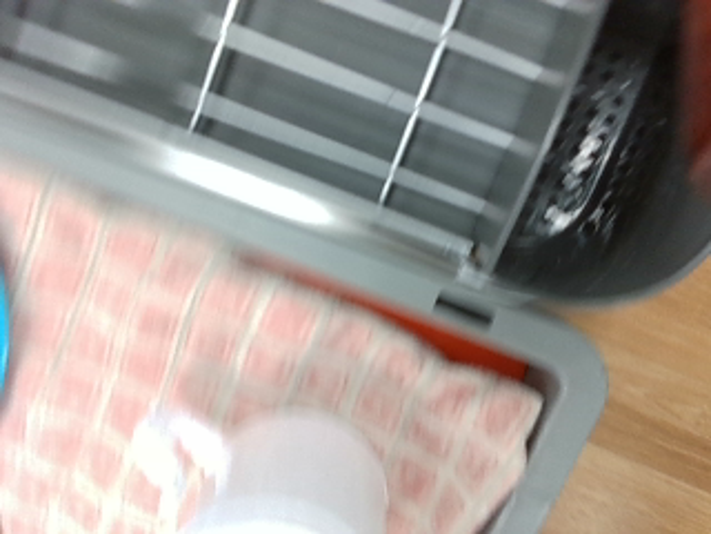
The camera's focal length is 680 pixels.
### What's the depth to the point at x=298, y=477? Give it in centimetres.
21.0cm

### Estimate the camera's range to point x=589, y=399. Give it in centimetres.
22.9cm

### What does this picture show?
It is a blurry close-up of a grey dish rack beside a pink checked cloth with a white object on it, on a wooden surface.

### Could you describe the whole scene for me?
A grey dish rack with metal wires and a dark perforated holder sits on a light wooden surface. Beside the wires, a pink and white checked cloth lies in a grey-edged tray, with a blurry white object on top of it. A bit of something blue shows at the left edge.

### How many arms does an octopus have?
An octopus has eight arms.

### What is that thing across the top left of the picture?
It is a metal wire rack, like the kind used for drying dishes.

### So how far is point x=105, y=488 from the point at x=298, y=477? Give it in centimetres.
9.7cm

